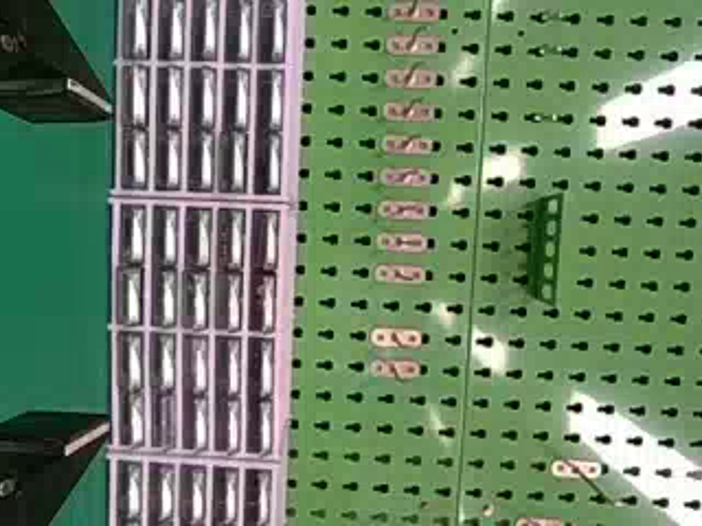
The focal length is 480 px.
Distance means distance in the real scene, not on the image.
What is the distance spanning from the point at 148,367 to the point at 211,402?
0.09 metres

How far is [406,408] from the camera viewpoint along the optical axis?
2.470ft

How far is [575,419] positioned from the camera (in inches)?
29.86

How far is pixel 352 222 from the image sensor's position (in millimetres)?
736

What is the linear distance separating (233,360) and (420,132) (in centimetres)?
43.4

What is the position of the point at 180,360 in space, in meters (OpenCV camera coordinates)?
(-0.215, 0.123, 0.585)

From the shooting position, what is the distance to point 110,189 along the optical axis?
582 mm

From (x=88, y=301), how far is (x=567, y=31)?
769 mm

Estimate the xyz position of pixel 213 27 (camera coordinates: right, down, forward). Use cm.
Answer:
(-16.7, -28.7, 56.8)

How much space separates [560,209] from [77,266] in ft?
2.06

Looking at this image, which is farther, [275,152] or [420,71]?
[420,71]

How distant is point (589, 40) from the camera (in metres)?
0.73

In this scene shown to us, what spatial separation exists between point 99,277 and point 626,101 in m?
0.79

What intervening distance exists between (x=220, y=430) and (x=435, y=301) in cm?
36.7

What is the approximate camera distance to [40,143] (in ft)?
1.46

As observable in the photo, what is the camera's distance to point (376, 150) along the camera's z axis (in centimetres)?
73.2

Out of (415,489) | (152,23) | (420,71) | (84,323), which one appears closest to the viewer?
(84,323)

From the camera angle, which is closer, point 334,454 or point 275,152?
point 275,152

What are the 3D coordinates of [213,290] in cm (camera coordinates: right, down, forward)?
(-17.0, 3.4, 57.7)

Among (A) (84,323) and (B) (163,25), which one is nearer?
(A) (84,323)

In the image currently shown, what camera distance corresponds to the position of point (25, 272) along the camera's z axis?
0.43 metres

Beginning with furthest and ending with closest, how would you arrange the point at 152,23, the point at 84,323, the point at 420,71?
the point at 420,71, the point at 152,23, the point at 84,323

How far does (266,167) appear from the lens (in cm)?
58.2
